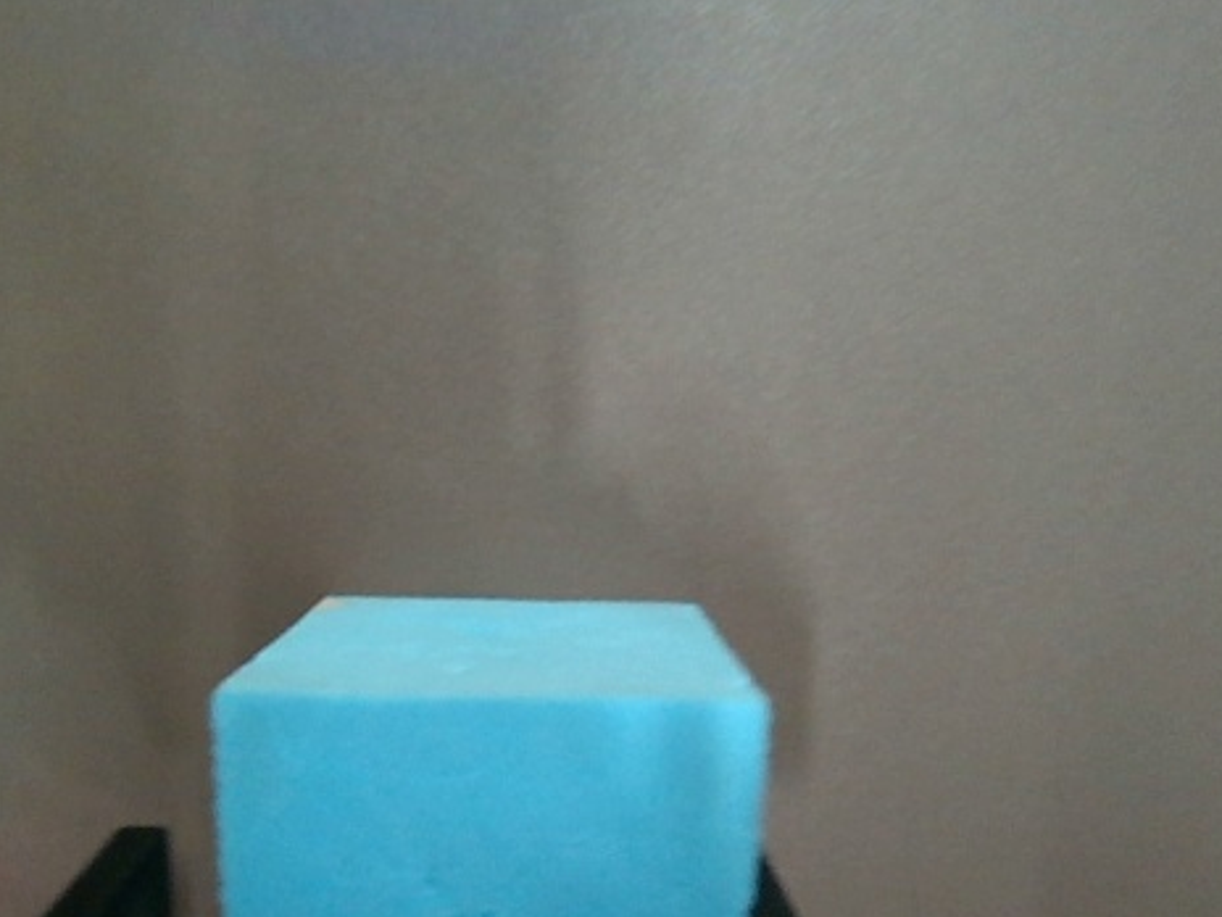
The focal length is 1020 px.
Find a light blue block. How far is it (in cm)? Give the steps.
Location: (491, 805)
Endpoints: (222, 865), (754, 865)
Span in pixels = 754 − 222 = 532 px
True span ≈ 5.6 cm
Depth = focal length × true span / span in pixels = 1020 × 5.6 / 532 = 10.7 cm
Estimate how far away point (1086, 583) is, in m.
0.17
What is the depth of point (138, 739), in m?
0.17
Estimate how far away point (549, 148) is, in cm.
16.1
